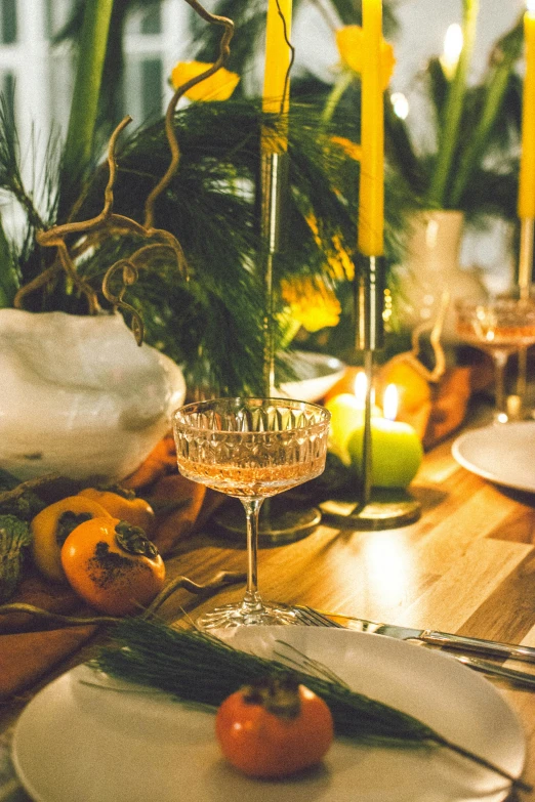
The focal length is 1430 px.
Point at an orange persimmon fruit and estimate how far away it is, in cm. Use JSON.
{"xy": [274, 728], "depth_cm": 74.2}
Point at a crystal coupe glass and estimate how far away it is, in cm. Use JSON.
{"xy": [251, 472], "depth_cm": 92.0}
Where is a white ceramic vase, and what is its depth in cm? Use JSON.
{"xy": [434, 271], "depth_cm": 155.8}
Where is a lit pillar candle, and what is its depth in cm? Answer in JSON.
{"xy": [388, 448], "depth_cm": 121.3}
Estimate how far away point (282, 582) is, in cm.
103.5
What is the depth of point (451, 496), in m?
1.23
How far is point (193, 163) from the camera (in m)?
1.11
